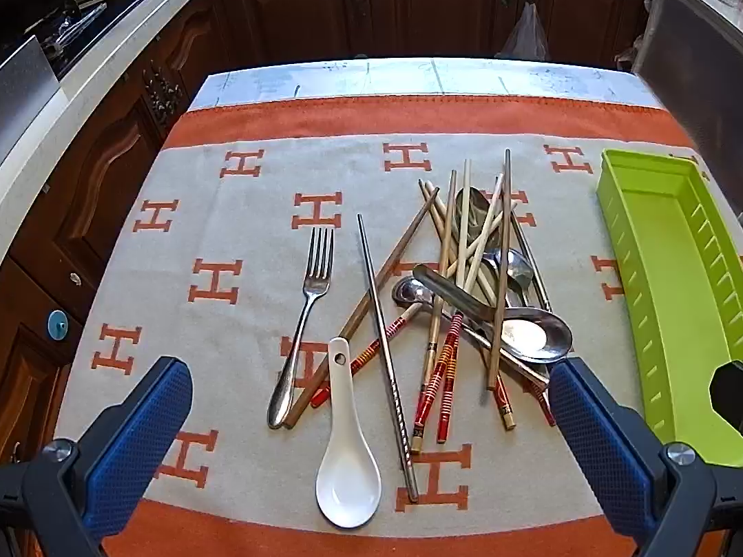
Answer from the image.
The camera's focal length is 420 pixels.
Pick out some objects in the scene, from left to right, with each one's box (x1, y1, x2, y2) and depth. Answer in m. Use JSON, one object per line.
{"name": "silver fork", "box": [267, 229, 333, 429], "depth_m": 0.341}
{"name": "white spoon", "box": [315, 337, 381, 529], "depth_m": 0.241}
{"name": "metal spoon", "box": [393, 277, 571, 390], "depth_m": 0.329}
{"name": "metal spoon", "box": [412, 264, 572, 364], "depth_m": 0.280}
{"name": "metal spoon", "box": [470, 189, 551, 312], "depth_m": 0.355}
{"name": "metal spoon", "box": [482, 248, 534, 306], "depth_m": 0.327}

